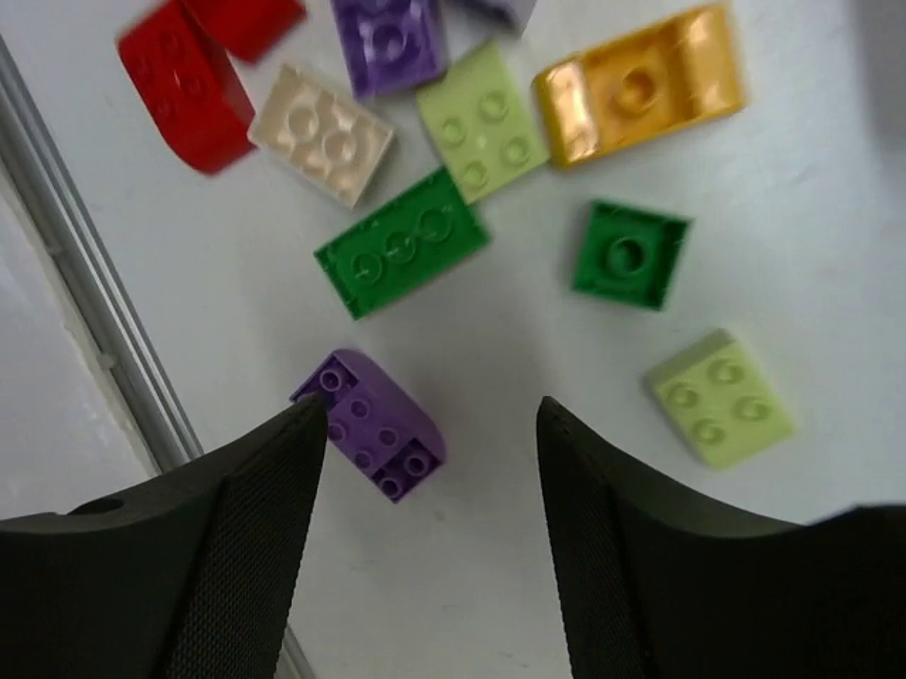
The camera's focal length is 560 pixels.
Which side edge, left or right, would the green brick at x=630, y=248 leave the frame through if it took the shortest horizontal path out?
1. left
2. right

2. right

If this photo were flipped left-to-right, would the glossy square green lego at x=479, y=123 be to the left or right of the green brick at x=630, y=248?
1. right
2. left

1. right

